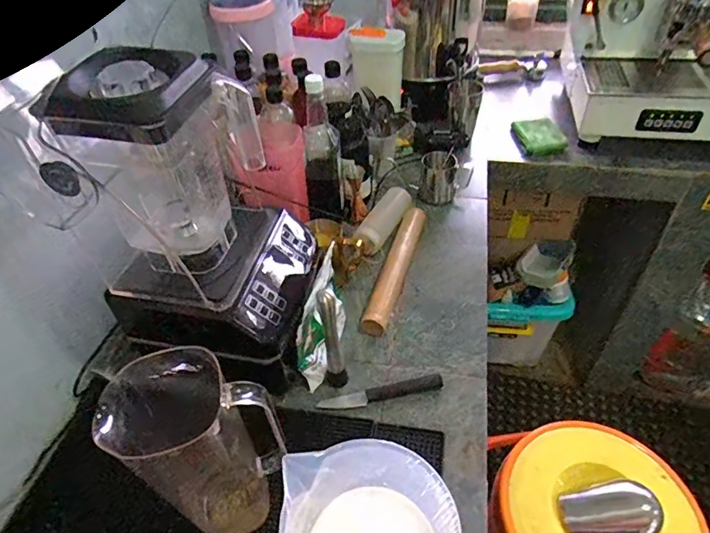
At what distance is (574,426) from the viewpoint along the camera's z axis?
813 millimetres

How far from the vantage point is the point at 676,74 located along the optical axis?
1111 mm

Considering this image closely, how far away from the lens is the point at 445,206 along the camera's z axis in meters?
1.037

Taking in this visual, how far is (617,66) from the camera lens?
1105mm

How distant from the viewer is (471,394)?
0.721 m

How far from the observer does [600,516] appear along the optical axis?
2.369ft

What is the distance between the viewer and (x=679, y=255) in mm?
1347

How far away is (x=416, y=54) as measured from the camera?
3.940 ft

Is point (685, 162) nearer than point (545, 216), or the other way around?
point (685, 162)

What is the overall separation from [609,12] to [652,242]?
614mm

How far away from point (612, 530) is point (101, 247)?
0.840 m

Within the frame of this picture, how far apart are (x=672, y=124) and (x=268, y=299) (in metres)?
0.985

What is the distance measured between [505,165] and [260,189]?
65.8 cm

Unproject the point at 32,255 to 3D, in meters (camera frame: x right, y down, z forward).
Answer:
(-0.422, -0.015, 0.619)

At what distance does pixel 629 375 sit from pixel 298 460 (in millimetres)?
1649

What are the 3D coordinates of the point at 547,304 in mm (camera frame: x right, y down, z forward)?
(635, 125, 1569)

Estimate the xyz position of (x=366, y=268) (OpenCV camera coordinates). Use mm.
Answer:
(23, 3, 903)

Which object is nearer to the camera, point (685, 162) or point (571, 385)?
point (685, 162)

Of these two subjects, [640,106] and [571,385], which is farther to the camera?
[571,385]

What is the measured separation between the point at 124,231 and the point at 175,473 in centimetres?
31.0

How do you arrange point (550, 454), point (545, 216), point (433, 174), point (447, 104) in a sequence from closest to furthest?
point (550, 454)
point (433, 174)
point (447, 104)
point (545, 216)

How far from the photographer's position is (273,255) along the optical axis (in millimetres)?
676

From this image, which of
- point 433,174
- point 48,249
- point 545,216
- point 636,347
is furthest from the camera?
point 636,347
